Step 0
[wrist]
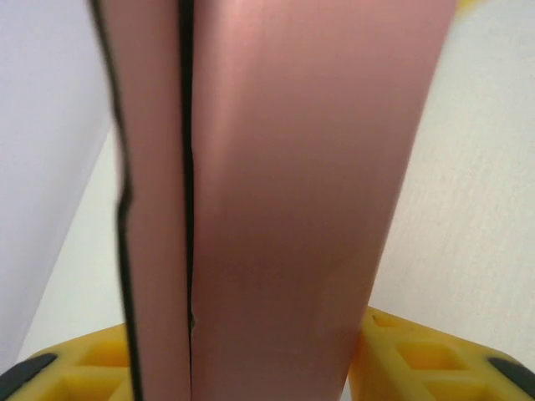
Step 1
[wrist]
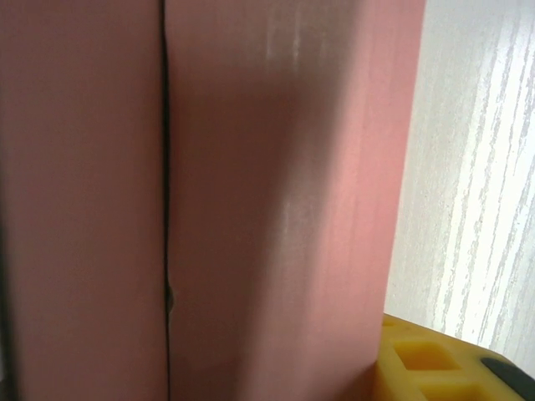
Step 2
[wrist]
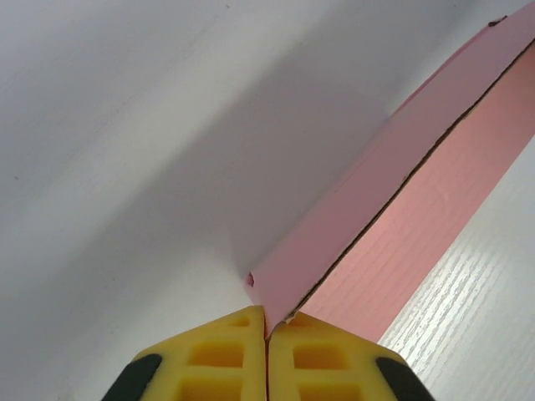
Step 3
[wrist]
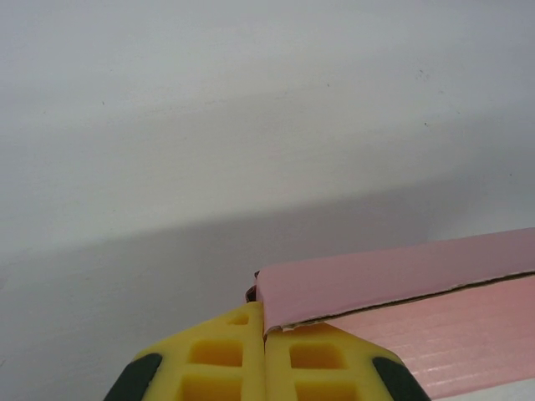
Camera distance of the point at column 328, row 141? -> 0.272 meters
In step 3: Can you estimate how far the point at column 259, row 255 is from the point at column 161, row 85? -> 0.166 meters
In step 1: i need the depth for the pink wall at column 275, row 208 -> 0.051 meters
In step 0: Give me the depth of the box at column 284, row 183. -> 0.061 meters
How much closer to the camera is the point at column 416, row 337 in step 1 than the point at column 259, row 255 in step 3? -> 0.145 meters
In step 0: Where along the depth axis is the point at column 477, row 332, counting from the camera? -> 0.160 meters
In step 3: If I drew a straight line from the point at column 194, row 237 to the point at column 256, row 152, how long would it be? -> 0.084 meters
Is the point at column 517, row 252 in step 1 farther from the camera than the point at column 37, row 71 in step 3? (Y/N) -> N
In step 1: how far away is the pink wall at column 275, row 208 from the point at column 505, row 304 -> 0.155 meters
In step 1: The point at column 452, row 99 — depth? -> 0.144 meters
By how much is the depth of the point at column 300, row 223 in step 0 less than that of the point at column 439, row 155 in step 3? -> 0.220 meters
